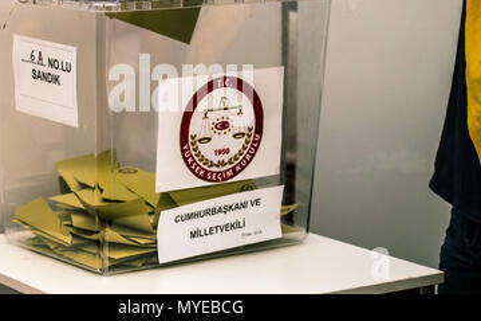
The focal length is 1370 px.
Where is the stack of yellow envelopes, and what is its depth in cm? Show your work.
Pixel: (107, 212)
Edge pixels: (14, 220), (292, 207)
Span in pixels = sqrt((292 - 14)^2 + (220 - 207)^2) = 278 px
Actual span: about 46.2 cm
Depth = focal length * actual span / span in pixels = 1370 * 46.2 / 278 = 227.7 cm
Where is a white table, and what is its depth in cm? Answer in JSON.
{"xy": [189, 278], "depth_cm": 225.6}
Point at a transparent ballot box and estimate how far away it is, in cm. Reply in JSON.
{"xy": [156, 116], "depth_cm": 223.9}
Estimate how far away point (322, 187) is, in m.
2.868
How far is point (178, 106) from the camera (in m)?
2.247
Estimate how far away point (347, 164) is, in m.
2.852
